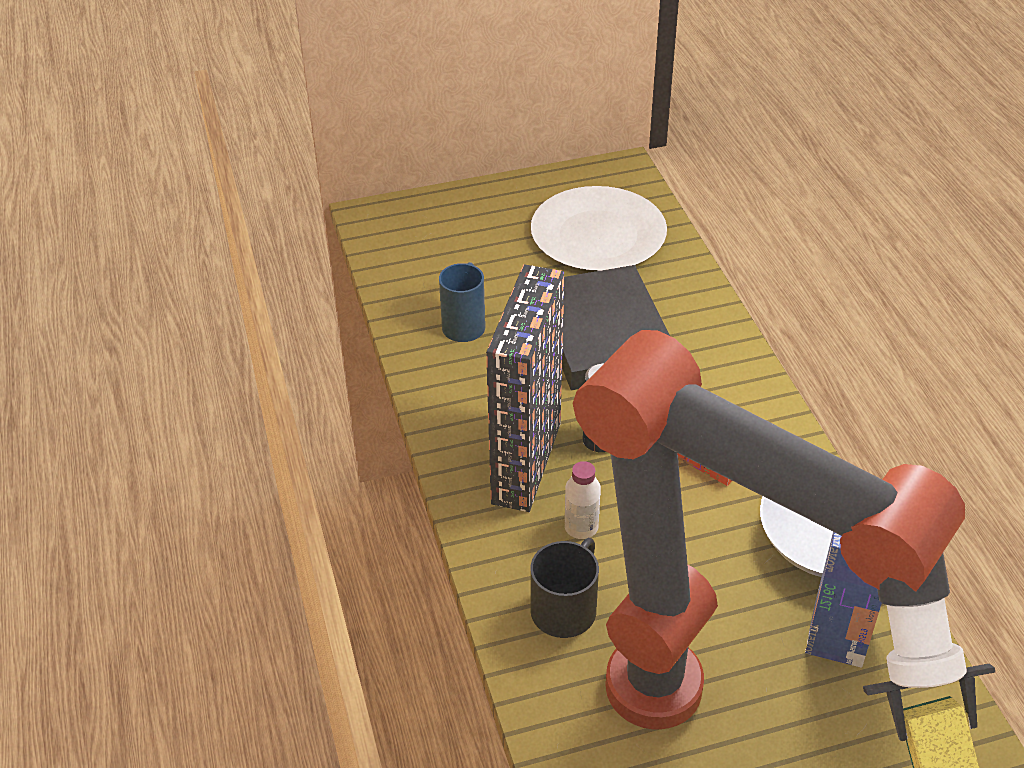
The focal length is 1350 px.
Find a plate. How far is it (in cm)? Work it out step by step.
Location: (598, 228)
Opposite edges: (531, 228), (666, 228)
Apparent size = 666 - 531 = 135 px
Real size ≈ 22.7 cm
Distance = focal length × real size / apparent size = 1350 × 22.7 / 135 = 227.0 cm
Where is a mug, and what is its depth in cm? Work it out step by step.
Location: (564, 577)
Opposite edges: (564, 541), (564, 637)
Apparent size = 637 - 541 = 96 px
Real size ≈ 12.0 cm
Distance = focal length × real size / apparent size = 1350 × 12.0 / 96 = 168.8 cm
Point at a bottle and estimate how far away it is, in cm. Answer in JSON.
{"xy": [582, 501], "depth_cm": 177.1}
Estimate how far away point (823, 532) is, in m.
1.82
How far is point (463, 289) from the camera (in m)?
2.12
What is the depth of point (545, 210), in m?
2.32
